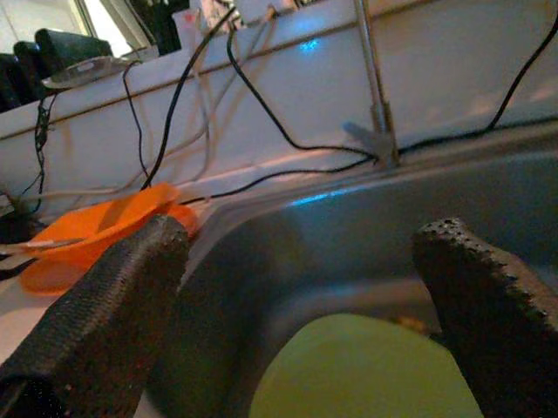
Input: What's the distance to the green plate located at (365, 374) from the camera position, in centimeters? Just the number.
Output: 37.5
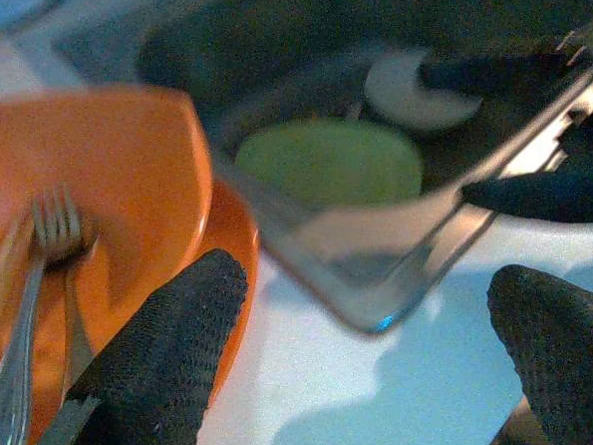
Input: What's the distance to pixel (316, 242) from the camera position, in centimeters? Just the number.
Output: 22.9
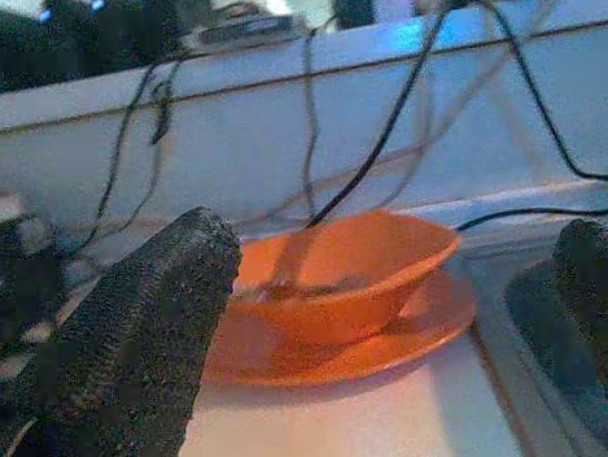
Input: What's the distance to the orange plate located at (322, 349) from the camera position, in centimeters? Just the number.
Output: 37.0
